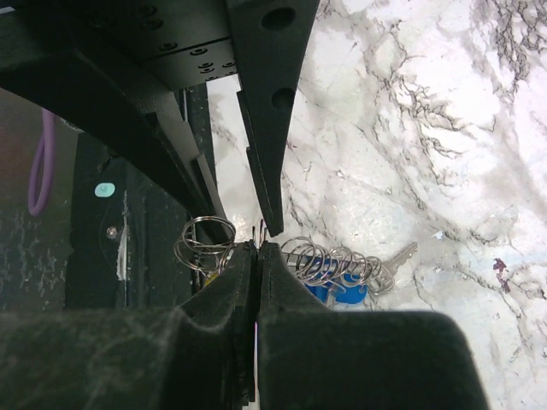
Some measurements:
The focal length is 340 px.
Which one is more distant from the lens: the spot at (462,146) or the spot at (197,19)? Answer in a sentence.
Comparing the spot at (462,146) with the spot at (197,19), the object at greater depth is the spot at (462,146).
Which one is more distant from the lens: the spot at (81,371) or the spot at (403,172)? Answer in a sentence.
Comparing the spot at (81,371) with the spot at (403,172), the object at greater depth is the spot at (403,172).
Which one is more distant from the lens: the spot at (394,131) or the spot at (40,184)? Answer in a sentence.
Comparing the spot at (394,131) with the spot at (40,184), the object at greater depth is the spot at (40,184).
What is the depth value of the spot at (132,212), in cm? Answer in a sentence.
The depth of the spot at (132,212) is 32.7cm.
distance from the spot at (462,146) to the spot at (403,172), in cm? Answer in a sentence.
The Euclidean distance from the spot at (462,146) to the spot at (403,172) measures 5.6cm.
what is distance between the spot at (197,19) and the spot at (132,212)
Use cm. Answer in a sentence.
The Euclidean distance from the spot at (197,19) to the spot at (132,212) measures 26.7cm.
